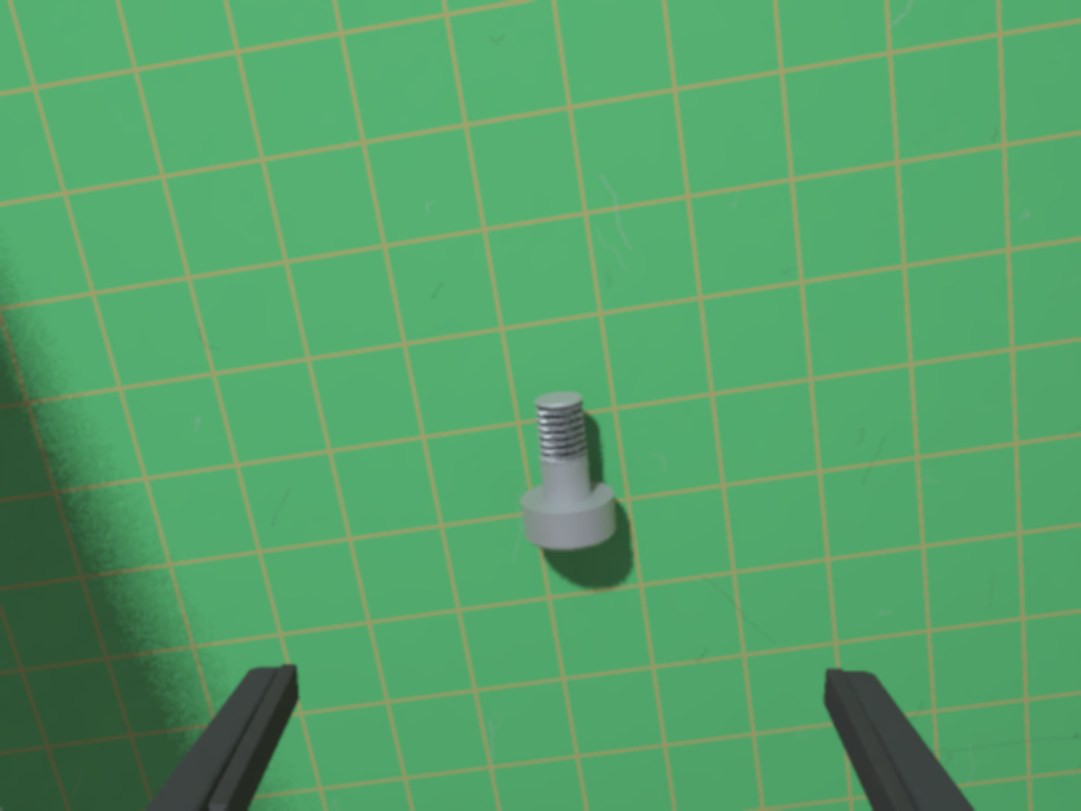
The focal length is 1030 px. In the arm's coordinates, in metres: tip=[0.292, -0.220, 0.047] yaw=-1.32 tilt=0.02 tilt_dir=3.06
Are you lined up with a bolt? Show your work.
Bolt: at (566, 484)
Going straight down, the gripper lands at: (562, 458)
Gap right in the image ≈ 0.000 m
Gap up in the image ≈ -0.006 m
Image right, in the arm's axes = (cos(yaw), sin(yaw)) = (cos(-1.32), sin(-1.32)) = (0.248, -0.969)
Image up, in the arm's axes = (-sin(yaw), cos(yaw)) = (0.969, 0.248)
Move = gap right × image right + gap up × image up = 0.000 × (0.248, -0.969) + (-0.006) × (0.969, 0.248) = (-0.006, -0.001) m
New position = tip + move = (0.292, -0.220) + (-0.006, -0.001) = (0.286, -0.221) m
Length of the move = √((-0.006)² + (-0.001)²) = 0.006 m
Lined up (within 0.02 m)? 0.006 < 0.02, so yes
